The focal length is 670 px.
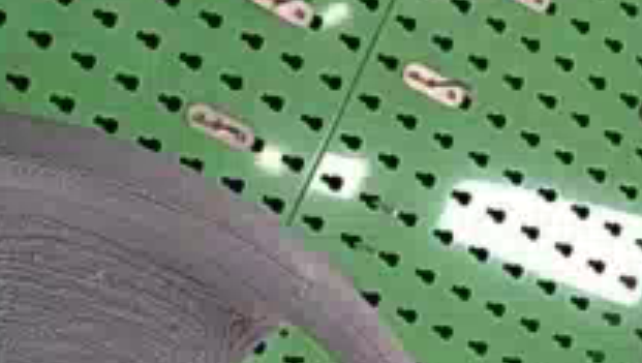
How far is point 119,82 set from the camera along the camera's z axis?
0.600 metres

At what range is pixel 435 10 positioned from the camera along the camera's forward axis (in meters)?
0.674

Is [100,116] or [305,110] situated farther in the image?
[305,110]

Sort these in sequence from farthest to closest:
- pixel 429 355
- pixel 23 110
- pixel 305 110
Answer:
1. pixel 429 355
2. pixel 305 110
3. pixel 23 110

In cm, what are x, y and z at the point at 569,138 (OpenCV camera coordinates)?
(25.4, -4.7, 72.5)

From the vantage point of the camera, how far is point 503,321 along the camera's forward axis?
72.1cm

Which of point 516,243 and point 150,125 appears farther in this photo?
point 516,243

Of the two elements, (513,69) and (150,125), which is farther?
(513,69)

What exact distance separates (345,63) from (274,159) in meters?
0.117

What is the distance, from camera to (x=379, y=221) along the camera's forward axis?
0.673 m

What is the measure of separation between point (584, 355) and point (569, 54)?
316 millimetres

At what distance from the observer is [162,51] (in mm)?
598

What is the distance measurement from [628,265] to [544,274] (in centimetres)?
9.9

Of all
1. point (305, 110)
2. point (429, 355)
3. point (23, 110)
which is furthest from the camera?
point (429, 355)

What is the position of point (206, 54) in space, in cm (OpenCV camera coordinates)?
(-10.7, -11.9, 61.0)

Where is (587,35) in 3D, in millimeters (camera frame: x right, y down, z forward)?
(276, -154, 725)

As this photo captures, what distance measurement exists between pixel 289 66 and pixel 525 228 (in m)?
0.301

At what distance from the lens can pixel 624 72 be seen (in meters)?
0.740

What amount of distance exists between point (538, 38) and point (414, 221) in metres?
0.229

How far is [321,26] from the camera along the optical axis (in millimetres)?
642

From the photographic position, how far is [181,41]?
23.72 inches

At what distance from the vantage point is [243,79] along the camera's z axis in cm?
62.2

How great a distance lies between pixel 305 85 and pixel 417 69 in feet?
0.379
